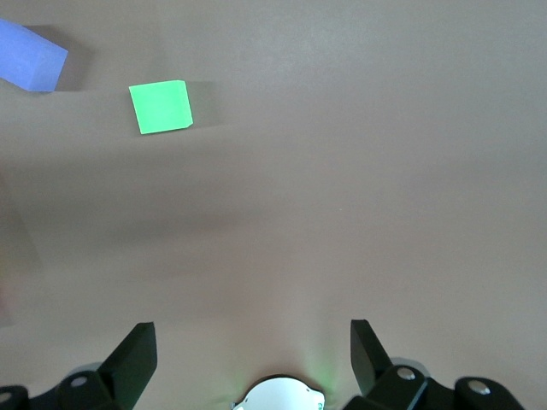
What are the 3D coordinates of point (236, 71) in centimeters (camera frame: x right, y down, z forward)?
(-5.6, -19.3, 47.0)

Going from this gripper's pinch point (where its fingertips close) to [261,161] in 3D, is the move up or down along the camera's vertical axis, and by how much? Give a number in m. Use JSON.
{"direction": "up", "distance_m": 0.129}

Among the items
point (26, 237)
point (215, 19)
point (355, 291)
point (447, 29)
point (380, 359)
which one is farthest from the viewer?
point (355, 291)

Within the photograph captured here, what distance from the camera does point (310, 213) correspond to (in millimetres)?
553

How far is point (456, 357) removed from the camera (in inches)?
27.32

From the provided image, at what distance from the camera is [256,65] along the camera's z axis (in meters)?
0.470

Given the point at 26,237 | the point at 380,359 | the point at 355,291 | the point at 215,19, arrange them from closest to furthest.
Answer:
the point at 380,359, the point at 215,19, the point at 26,237, the point at 355,291

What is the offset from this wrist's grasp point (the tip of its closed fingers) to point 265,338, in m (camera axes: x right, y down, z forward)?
(-0.009, 0.192, 0.463)

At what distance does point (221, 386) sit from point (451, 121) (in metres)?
0.642

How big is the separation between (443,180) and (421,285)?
0.675 ft

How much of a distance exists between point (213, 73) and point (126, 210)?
249 mm

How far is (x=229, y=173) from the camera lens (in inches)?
20.35

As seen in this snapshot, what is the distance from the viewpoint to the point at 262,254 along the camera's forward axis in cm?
56.9

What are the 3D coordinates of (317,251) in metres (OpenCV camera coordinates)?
(0.073, 0.079, 0.578)

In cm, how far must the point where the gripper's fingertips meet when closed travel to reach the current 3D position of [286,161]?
38.0

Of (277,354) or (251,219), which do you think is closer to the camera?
(251,219)

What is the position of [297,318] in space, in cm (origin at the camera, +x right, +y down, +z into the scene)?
(4.0, 20.9, 61.9)

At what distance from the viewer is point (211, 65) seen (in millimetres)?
464

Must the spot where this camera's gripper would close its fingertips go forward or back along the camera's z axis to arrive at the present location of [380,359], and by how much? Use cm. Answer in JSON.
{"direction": "back", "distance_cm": 4.9}

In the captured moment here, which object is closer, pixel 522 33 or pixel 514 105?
pixel 522 33

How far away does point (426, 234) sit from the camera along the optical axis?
58.9cm

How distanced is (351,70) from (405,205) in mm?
241

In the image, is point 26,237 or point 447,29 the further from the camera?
point 26,237

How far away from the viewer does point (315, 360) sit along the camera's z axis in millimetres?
657

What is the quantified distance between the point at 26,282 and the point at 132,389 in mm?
550

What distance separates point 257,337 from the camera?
2.049 ft

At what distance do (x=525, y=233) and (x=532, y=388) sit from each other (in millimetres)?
405
